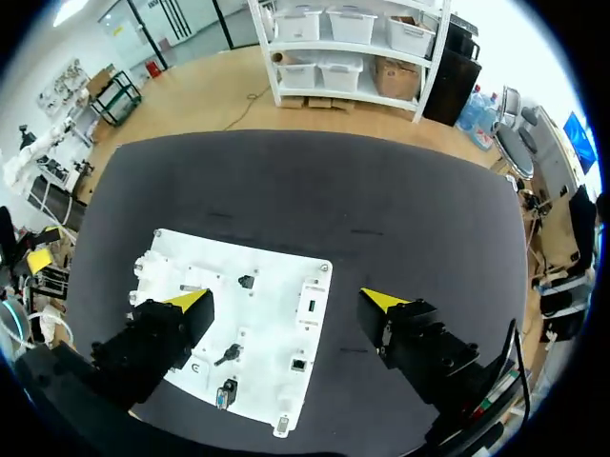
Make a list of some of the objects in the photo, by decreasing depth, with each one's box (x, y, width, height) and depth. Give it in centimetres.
- brown cardboard box: [308, 97, 24, 12]; 127.5 cm
- white storage shelf: [279, 69, 138, 42]; 111.7 cm
- clear plastic storage bin: [277, 63, 39, 26]; 107.9 cm
- clear plastic storage bin: [317, 52, 46, 40]; 98.8 cm
- brown cardboard box: [375, 56, 45, 44]; 93.3 cm
- white plastic panel: [130, 229, 203, 208]; 23.7 cm
- black cable connector: [214, 344, 27, 23]; 21.4 cm

